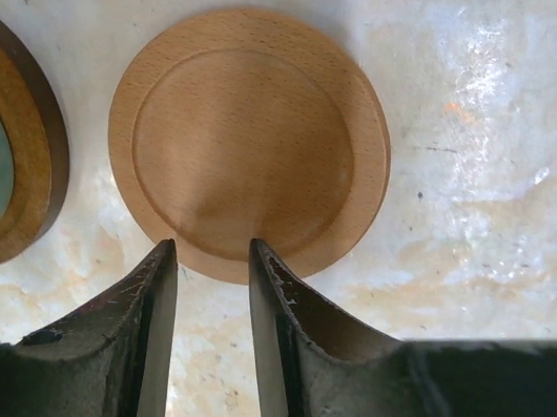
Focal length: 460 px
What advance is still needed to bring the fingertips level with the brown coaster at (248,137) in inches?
0.8 inches.
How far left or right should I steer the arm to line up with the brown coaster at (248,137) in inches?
0.4 inches right.
